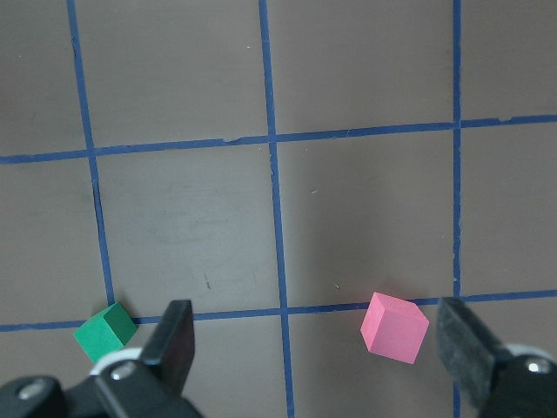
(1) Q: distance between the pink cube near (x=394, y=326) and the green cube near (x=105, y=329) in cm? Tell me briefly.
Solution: Best guess: 36.3 cm.
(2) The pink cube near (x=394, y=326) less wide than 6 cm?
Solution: nope
